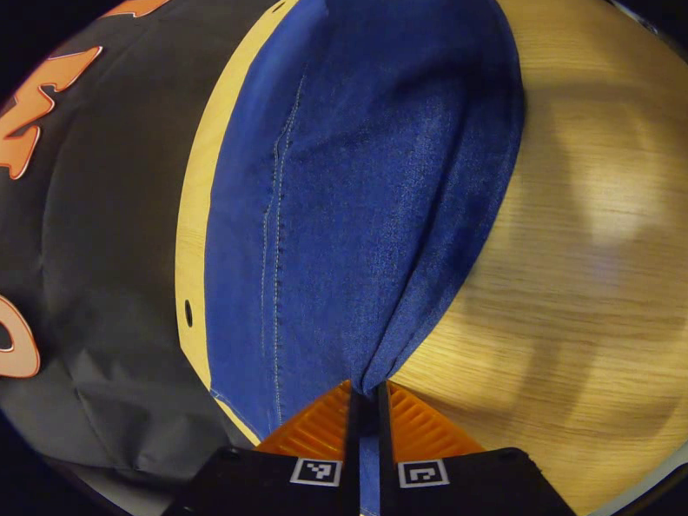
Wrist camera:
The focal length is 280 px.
Relative to the camera, the spot at pixel (485, 117) sits at a depth of 94 millimeters.
A straight line from the spot at pixel (485, 117) to the spot at pixel (309, 374) would be 195 millimeters long.
Relative to the camera, the spot at pixel (444, 345) sits at a depth of 112 millimeters.
The estimated depth of the spot at pixel (309, 374) from the camera is 172 millimeters.
The straight-line distance between the spot at pixel (543, 287) and the spot at pixel (290, 364) is 172 millimeters.
